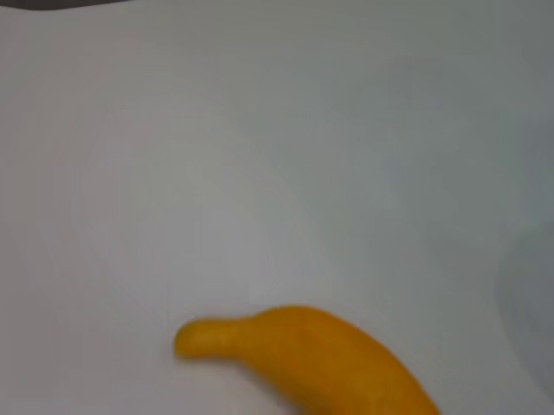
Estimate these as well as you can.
Is the separation between pixel <244, 84> and the camera under 60 cm? (Y/N) Y.
Compute the depth of pixel <206, 264> in camera coordinates. Around 30.1 cm.
Could you estimate how far pixel <294, 54> is from the camera? Around 36.4 cm.
